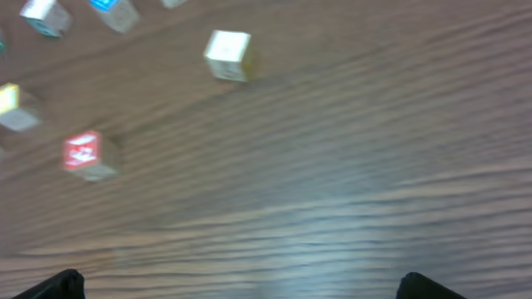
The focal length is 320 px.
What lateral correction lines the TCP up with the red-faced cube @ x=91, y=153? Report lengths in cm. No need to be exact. left by 13
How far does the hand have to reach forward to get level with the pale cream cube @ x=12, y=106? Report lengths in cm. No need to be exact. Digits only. 23
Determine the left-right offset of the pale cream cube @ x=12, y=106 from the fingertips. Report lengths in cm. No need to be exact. left by 23
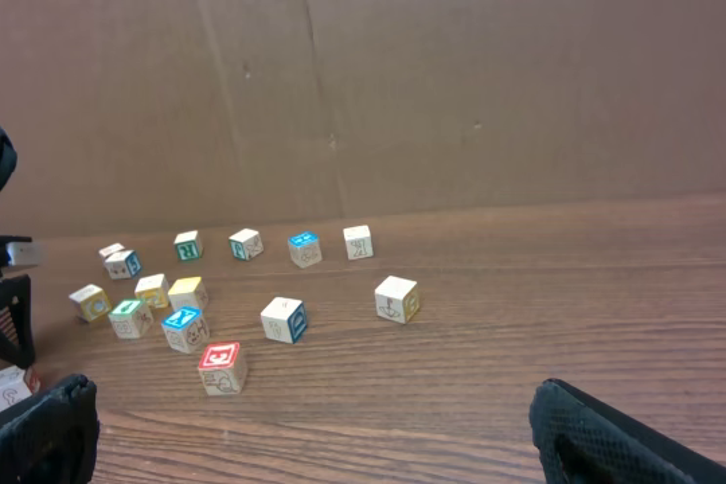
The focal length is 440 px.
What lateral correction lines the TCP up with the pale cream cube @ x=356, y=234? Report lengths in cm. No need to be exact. right by 4
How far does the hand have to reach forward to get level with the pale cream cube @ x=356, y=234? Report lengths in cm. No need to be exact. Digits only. 40
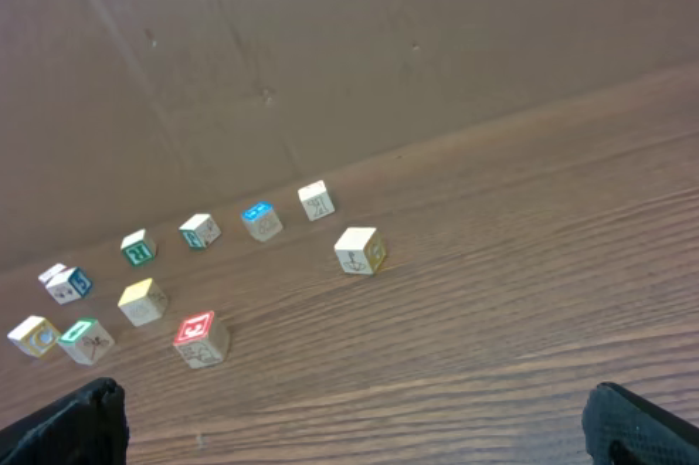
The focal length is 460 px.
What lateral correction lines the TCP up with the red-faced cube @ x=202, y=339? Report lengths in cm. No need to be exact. left by 13
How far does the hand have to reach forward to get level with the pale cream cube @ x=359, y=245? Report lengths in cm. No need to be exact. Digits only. 27
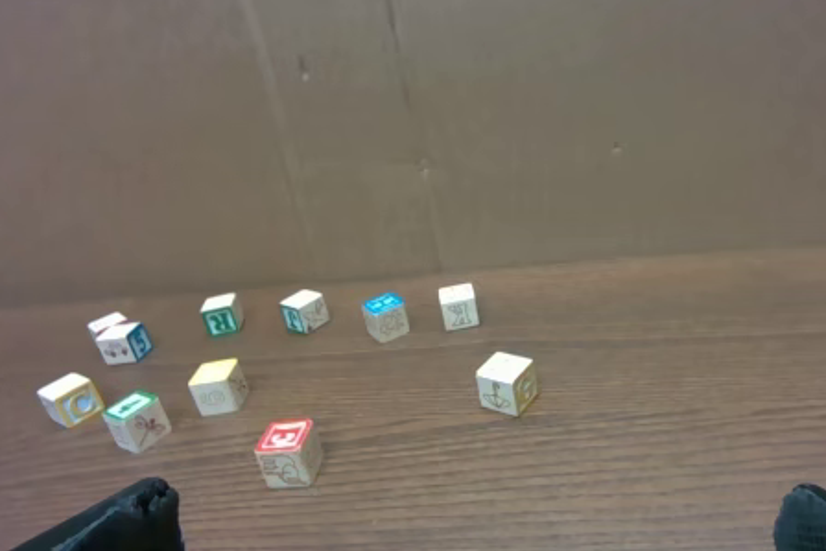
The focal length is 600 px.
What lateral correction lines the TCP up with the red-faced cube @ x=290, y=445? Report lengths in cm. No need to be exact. left by 13
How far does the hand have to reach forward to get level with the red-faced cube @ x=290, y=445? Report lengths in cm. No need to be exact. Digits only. 22
